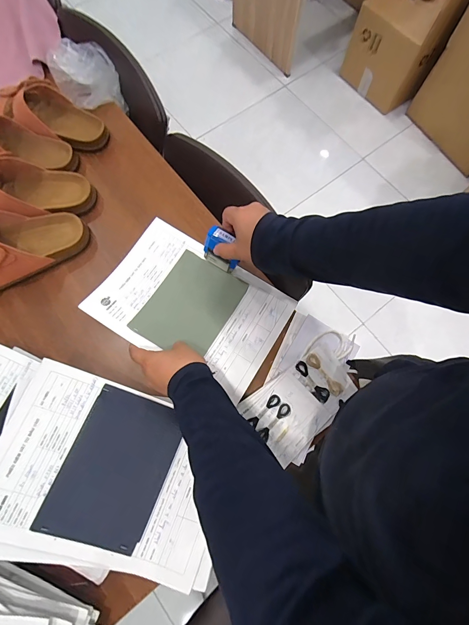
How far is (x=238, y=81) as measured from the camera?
1.598m

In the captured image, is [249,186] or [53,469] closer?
[53,469]

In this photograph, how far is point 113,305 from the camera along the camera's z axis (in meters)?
0.505

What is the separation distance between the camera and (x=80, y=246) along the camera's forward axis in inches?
21.10

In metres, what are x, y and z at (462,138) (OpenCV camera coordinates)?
(1.048, -0.801, 1.414)

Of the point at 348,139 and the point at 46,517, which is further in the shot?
the point at 348,139

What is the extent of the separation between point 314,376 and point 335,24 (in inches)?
82.79

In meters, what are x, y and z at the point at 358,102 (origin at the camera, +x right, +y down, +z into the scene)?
(0.619, -1.046, 1.530)

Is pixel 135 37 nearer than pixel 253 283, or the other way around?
pixel 253 283

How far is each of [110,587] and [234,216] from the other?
0.528 metres

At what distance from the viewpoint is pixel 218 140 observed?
1481 millimetres

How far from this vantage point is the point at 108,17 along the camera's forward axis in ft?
4.718

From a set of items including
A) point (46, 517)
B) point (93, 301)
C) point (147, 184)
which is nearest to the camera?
point (46, 517)

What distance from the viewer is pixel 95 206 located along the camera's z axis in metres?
0.567

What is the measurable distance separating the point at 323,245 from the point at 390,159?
1.445 metres

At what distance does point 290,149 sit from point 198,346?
4.475ft

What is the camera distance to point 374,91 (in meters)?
1.547

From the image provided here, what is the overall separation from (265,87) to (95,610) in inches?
76.79

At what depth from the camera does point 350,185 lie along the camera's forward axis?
143.0 cm

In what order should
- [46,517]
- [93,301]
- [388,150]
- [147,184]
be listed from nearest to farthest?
[46,517] → [93,301] → [147,184] → [388,150]

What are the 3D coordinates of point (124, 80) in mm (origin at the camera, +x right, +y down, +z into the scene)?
(-223, -468, 621)

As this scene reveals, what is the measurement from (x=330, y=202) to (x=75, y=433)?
1.375 m

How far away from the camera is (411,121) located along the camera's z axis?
4.828 ft
